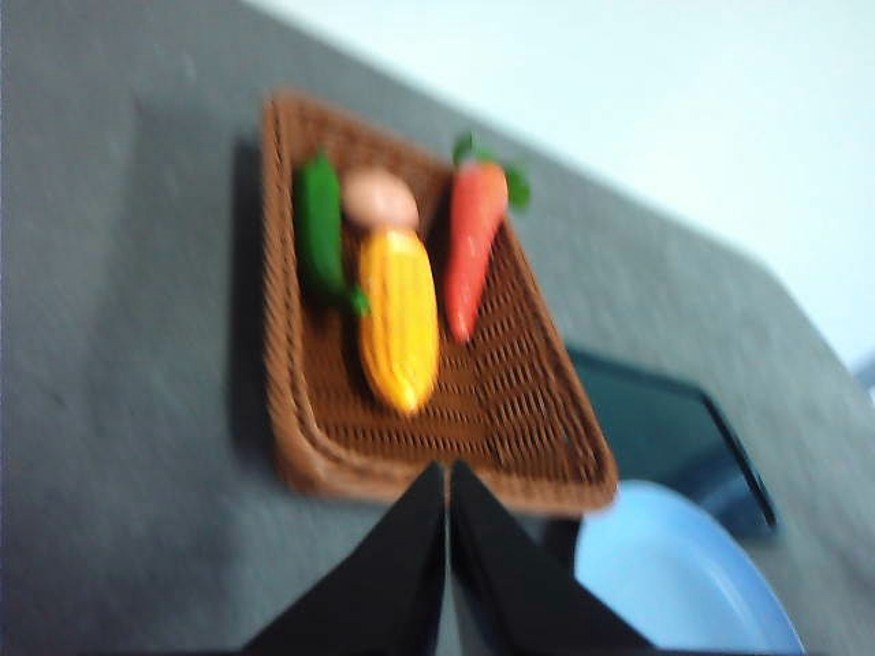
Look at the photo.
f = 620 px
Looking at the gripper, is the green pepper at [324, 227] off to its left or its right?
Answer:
left
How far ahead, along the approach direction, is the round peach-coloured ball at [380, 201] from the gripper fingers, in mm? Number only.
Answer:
320
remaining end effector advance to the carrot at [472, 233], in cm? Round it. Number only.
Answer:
33
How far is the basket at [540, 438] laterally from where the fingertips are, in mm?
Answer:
right by 54
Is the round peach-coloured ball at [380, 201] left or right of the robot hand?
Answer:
left
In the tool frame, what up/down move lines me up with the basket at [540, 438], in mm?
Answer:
down by 119
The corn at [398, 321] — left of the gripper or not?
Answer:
yes
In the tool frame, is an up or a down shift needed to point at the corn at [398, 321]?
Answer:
down
